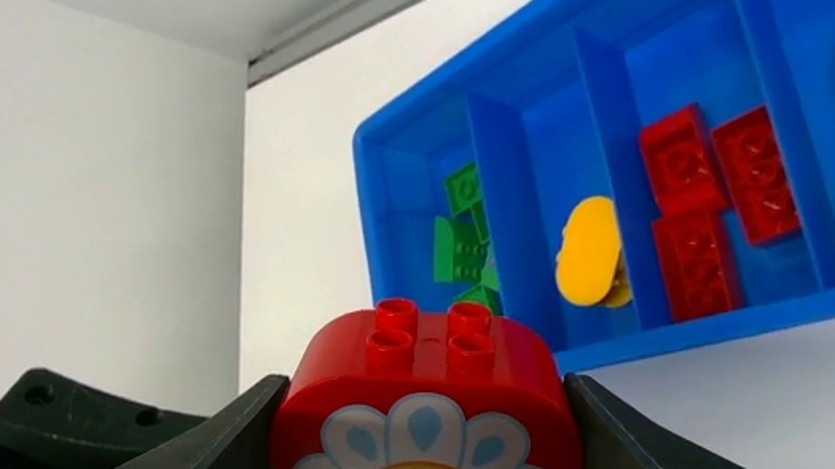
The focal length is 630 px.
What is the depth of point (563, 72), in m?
0.40
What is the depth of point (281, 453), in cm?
12.2
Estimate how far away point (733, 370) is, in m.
0.34
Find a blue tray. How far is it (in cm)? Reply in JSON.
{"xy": [719, 7], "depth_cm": 34.3}
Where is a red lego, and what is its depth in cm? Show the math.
Location: (424, 423)
Endpoints: (281, 409), (576, 429)
Size in the image = sqrt((576 - 281)**2 + (429 - 409)**2) = 296 px
Actual size ~ 5.6 cm
Depth = focal length * actual size / size in the image = 630 * 5.6 / 296 = 11.9 cm
